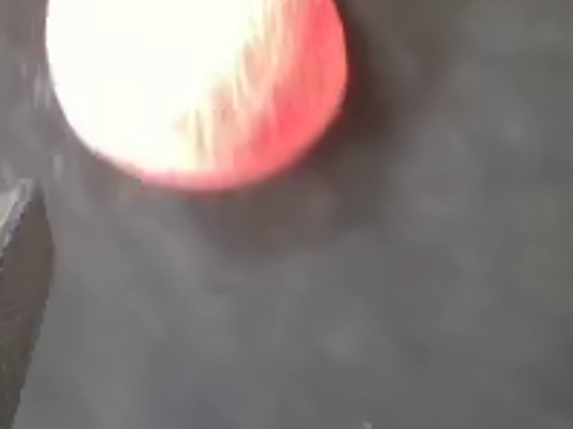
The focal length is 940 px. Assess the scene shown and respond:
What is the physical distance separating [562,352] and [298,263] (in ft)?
0.238

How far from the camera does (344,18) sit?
24.9 cm

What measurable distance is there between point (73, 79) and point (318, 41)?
5.6 centimetres

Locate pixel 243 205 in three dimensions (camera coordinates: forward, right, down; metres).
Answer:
(0.258, -0.012, -0.002)

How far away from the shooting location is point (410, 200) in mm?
241

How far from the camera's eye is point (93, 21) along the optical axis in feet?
0.687

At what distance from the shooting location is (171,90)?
20.3 cm

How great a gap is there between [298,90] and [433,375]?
0.081m

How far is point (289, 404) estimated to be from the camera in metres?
0.251

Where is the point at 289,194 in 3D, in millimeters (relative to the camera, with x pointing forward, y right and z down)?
(253, 1, -5)

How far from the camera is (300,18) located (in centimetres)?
20.6

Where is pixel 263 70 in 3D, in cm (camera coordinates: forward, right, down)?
(20.3, -0.5, -3.1)

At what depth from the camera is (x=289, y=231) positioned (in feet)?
0.829

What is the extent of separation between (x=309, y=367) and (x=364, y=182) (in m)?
0.051

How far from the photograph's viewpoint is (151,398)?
26.6cm

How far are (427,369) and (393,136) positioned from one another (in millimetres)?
61

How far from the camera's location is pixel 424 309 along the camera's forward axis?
23.8cm

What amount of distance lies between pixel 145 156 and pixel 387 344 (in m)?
0.079
